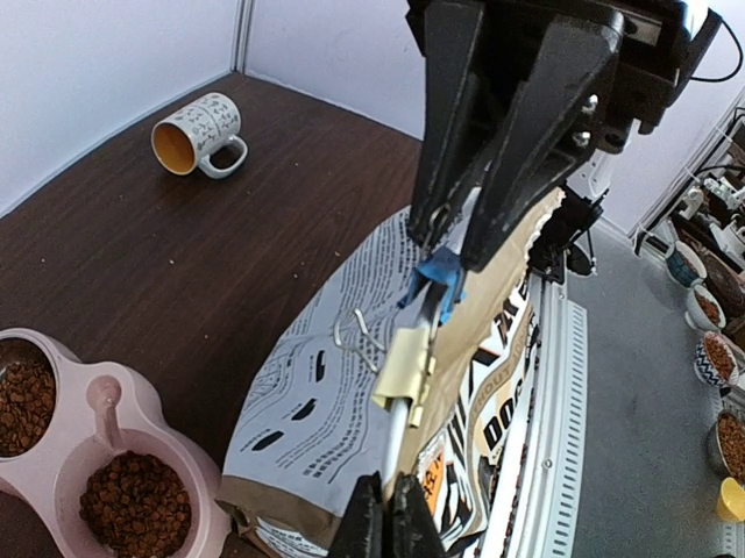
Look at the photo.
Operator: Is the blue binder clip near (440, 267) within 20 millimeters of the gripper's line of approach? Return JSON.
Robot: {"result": false}
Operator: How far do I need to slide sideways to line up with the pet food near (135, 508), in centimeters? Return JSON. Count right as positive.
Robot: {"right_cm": -19.1}
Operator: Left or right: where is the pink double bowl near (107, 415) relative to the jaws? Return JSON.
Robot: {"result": "left"}
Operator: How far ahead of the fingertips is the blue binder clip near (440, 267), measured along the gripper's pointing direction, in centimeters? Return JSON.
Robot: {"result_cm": 4.6}
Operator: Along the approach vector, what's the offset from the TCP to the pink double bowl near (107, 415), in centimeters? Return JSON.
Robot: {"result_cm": 12.5}
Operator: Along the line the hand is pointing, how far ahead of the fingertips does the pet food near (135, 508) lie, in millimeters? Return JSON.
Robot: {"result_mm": 73}
